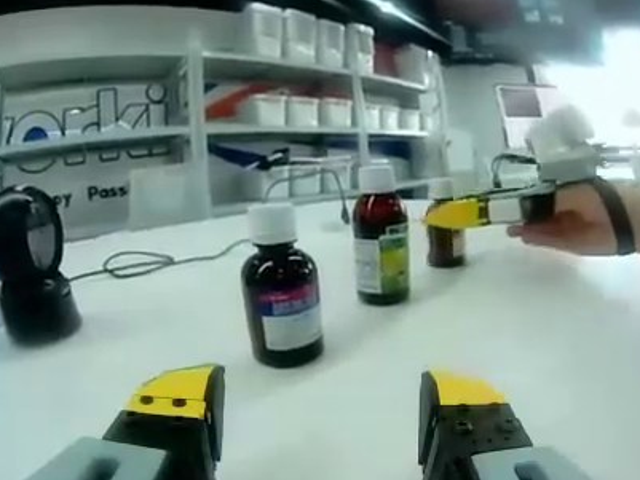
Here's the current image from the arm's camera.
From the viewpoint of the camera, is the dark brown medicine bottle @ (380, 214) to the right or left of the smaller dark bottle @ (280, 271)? right
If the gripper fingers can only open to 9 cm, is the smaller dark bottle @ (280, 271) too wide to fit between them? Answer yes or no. no
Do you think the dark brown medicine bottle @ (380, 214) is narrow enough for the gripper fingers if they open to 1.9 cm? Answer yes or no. no
